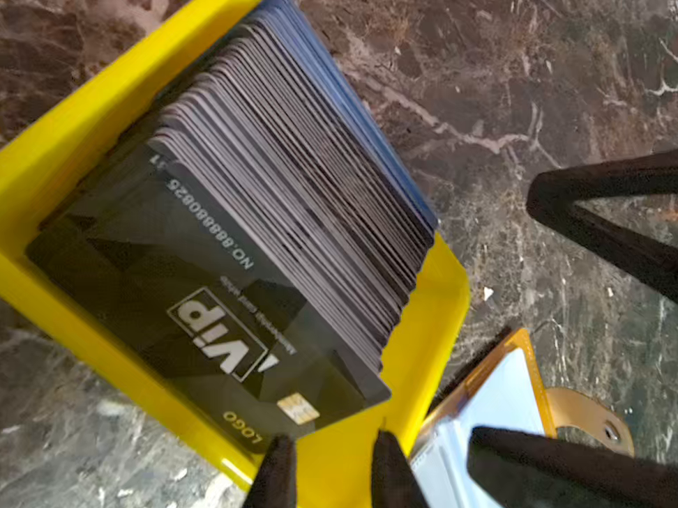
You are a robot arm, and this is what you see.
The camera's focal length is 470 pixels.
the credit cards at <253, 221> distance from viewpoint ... 4.5 in
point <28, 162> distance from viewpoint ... 3.6 in
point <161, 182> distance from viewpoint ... 4.2 in
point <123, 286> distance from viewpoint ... 4.9 in
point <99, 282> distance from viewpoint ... 4.9 in
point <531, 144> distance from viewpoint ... 11.5 in
